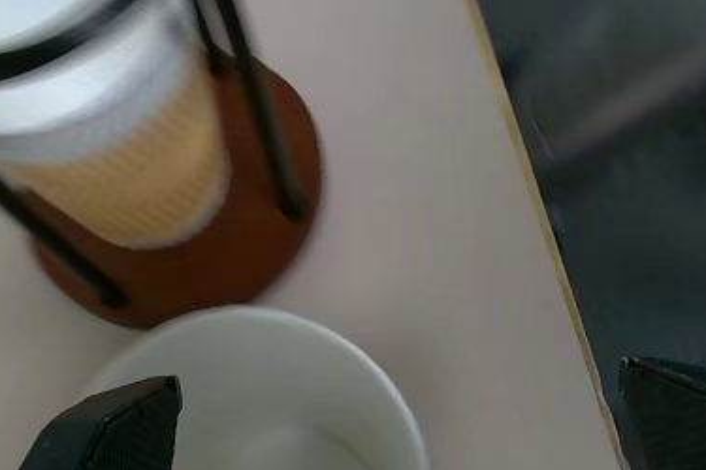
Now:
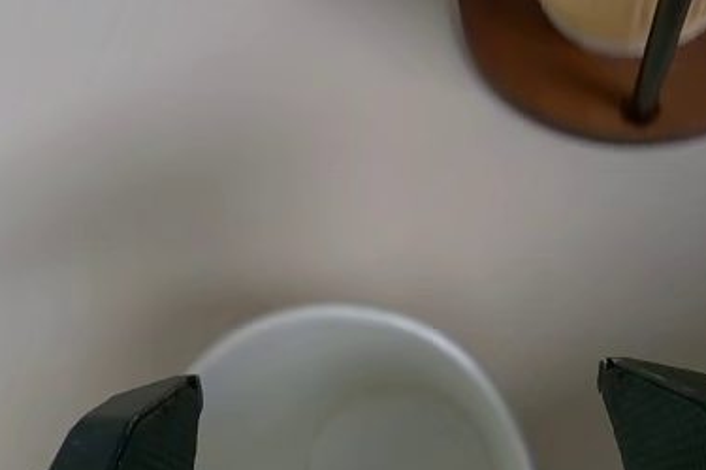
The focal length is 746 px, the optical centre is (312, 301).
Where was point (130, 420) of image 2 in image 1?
on the gripper
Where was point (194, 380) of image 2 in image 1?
on the gripper
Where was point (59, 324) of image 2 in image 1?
out of view
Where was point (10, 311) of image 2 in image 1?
out of view
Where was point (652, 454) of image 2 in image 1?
on the gripper
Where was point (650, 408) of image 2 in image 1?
on the gripper
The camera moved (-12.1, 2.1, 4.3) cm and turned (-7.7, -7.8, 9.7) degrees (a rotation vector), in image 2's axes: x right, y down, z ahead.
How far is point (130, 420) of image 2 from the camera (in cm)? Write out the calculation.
Same point in image 1: it moves with the camera, so can't triangulate
Estimated depth ≈ 7.8 cm
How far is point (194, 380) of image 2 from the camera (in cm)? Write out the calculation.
Same point in image 1: it moves with the camera, so can't triangulate
Estimated depth ≈ 10.5 cm
